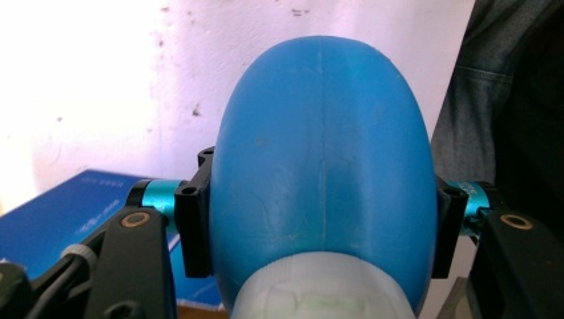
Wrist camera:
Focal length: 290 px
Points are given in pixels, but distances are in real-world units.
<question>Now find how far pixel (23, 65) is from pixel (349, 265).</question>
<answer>approx. 38.9 centimetres</answer>
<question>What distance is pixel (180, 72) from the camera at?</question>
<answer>approx. 29.6 centimetres</answer>
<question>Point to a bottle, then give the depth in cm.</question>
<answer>(322, 173), 6.9 centimetres</answer>
